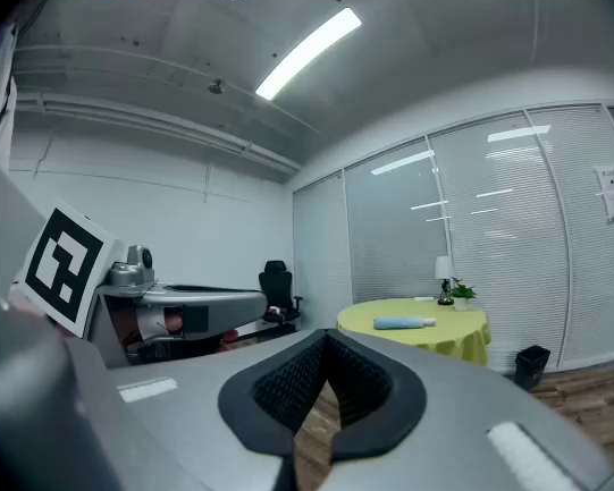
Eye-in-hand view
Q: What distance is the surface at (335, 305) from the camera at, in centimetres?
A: 217.2 centimetres
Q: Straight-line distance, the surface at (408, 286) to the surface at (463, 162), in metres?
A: 1.325 metres
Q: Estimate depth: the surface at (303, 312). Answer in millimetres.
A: 2616 millimetres
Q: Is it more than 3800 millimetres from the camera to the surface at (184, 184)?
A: Nope
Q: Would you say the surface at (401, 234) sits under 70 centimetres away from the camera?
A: Nope
